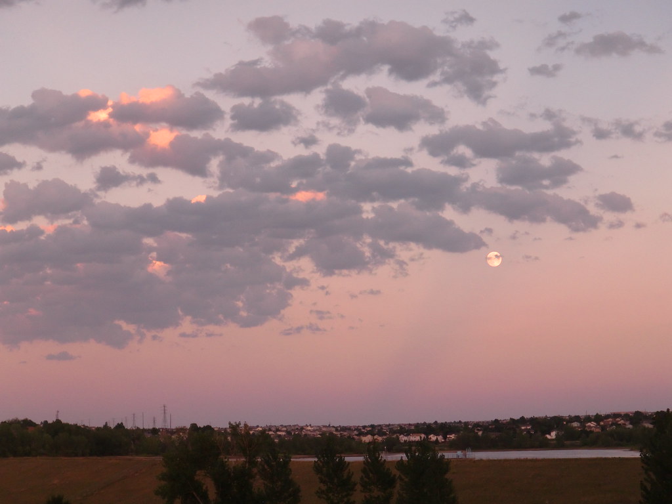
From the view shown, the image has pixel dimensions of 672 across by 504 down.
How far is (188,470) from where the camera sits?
64188 mm

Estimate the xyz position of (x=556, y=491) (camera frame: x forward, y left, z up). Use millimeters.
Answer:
(76438, -22228, -24150)

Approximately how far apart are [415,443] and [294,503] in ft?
42.9

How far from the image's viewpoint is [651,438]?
5366 cm

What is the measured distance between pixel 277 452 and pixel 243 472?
310 inches

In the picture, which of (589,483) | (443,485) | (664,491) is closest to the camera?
(664,491)

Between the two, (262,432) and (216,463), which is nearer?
(216,463)

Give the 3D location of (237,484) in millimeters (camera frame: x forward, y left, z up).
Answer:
(63000, 8218, -19358)

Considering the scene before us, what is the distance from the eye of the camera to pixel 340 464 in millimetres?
69438

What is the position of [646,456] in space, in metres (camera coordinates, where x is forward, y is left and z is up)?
(53.12, -21.76, -14.34)

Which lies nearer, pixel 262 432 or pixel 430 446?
pixel 430 446

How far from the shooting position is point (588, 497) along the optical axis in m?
72.9

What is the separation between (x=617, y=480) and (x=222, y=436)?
40407 millimetres

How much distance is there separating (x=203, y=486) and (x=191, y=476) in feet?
26.5

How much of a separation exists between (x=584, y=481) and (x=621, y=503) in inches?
324

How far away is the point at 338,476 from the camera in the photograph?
6888 centimetres

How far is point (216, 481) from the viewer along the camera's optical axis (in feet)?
205

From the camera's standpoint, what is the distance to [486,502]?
7719 centimetres

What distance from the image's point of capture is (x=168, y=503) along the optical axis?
2458 inches

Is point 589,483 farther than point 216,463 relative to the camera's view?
Yes

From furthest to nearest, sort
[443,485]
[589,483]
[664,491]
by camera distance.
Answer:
[589,483]
[443,485]
[664,491]

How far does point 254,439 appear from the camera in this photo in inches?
3098

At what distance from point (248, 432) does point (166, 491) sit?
1588 centimetres
